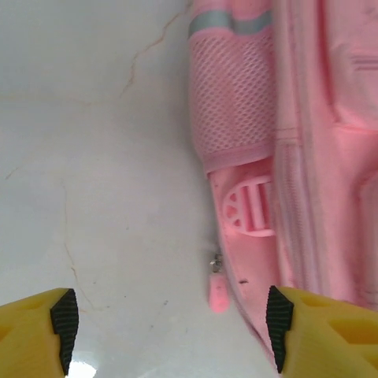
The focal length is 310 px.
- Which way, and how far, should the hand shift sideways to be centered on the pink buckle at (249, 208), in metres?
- 0.044 meters right
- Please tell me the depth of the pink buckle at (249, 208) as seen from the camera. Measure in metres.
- 0.174 meters
